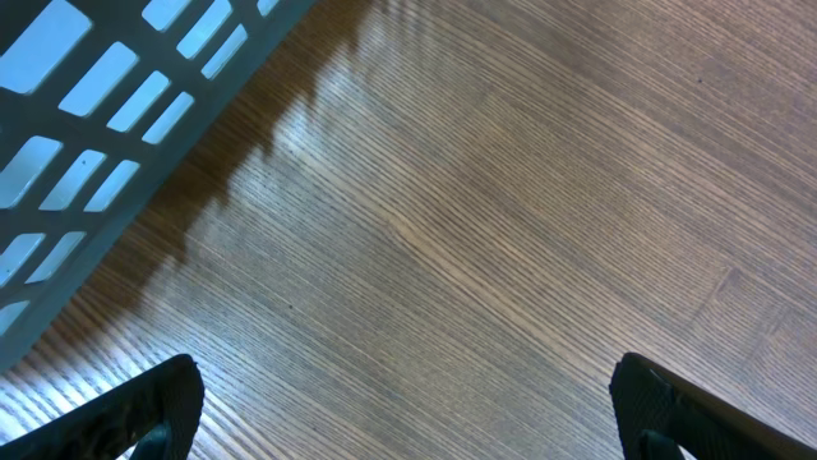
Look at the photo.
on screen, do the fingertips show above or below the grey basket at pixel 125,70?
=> In the picture, the fingertips are below the grey basket at pixel 125,70.
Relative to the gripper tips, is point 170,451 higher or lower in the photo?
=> Point 170,451 is lower in the photo.
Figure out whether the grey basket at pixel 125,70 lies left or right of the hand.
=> Left, judging by the image.
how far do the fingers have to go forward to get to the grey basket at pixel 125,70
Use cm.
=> The grey basket at pixel 125,70 is 7.5 centimeters ahead.
